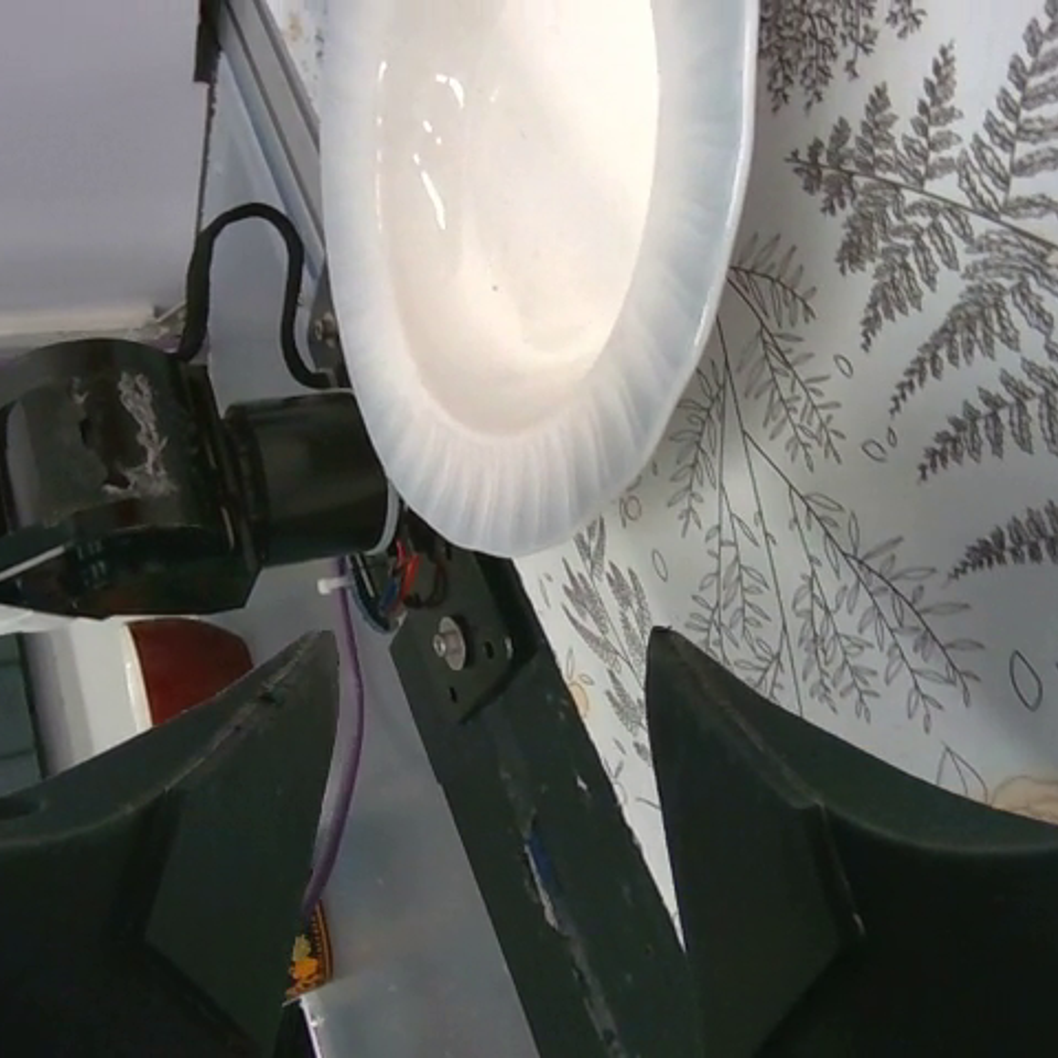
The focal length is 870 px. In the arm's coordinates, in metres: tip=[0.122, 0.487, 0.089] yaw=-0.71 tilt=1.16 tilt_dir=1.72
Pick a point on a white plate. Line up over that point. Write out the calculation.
White plate: pixel (534, 159)
Where the gripper would land: (779, 591)
Offset right in the picture: about -0.081 m
Offset up in the picture: about 0.097 m
Picture right, in the arm's axes = (cos(yaw), sin(yaw)) = (cos(-0.71), sin(-0.71)) = (0.758, -0.652)
Picture up, in the arm's axes = (-sin(yaw), cos(yaw)) = (0.652, 0.758)
Move = offset right * picture right + offset up * picture up = -0.081 * (0.758, -0.652) + 0.097 * (0.652, 0.758) = (0.002, 0.126) m
New position = tip + move = (0.122, 0.487) + (0.002, 0.126) = (0.124, 0.613) m
Distance to move = sqrt(0.002^2 + 0.126^2) = 0.126 m
Already lined up (within 0.02 m)? 0.126 >= 0.02, so no
